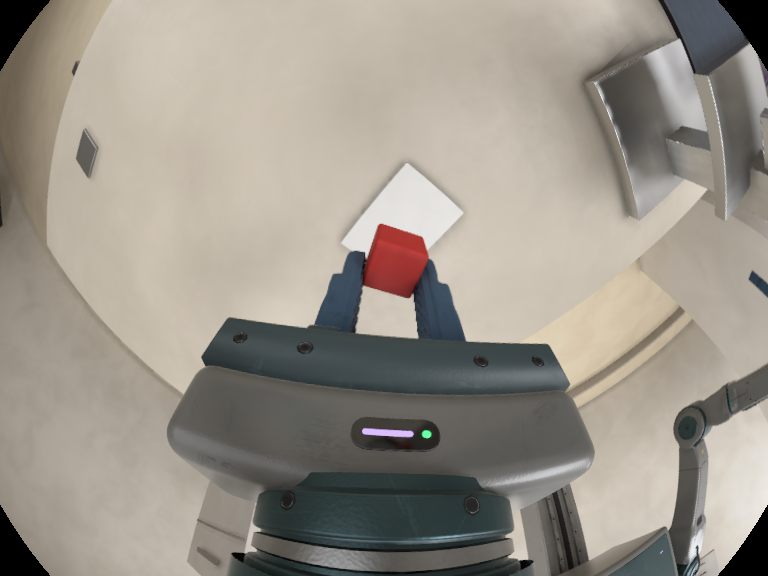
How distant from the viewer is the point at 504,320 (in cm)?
43.3

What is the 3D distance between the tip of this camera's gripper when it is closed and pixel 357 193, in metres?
0.199

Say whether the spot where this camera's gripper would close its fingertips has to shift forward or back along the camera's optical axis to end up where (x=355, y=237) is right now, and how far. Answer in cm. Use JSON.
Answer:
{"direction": "forward", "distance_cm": 18.7}

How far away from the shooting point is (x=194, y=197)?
1.052 ft

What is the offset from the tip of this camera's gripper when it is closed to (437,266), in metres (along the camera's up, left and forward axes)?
(0.019, -0.074, 0.217)

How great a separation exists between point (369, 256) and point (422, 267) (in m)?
0.028

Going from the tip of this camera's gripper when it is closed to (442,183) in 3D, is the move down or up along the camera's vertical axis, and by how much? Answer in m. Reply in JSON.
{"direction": "up", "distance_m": 0.121}

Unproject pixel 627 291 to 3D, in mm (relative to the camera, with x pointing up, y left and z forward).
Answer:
(-24, -1694, 1299)

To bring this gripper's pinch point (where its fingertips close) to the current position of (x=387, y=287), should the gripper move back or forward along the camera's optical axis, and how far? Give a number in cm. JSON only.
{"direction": "back", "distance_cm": 2.4}

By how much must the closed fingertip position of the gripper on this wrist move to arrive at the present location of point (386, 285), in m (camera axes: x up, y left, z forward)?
(-0.011, 0.002, -0.025)

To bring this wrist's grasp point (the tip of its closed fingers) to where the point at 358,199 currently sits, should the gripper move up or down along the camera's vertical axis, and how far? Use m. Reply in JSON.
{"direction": "up", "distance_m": 0.102}

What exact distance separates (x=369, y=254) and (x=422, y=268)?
0.100ft

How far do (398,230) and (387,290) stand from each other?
0.035 metres

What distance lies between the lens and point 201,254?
374 millimetres

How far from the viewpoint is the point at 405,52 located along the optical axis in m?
0.225

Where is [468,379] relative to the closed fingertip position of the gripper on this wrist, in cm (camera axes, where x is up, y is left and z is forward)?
(-3.7, -1.9, -9.7)

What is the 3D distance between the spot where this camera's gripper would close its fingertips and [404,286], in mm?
28

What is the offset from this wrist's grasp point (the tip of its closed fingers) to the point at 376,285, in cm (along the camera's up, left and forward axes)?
(-1.1, 0.7, -2.5)

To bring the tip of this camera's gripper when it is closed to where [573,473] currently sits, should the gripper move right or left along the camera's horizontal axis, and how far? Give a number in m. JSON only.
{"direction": "right", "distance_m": 0.043}

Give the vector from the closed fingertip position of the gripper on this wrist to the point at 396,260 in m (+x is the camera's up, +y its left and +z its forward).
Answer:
(0.002, -0.003, -0.032)
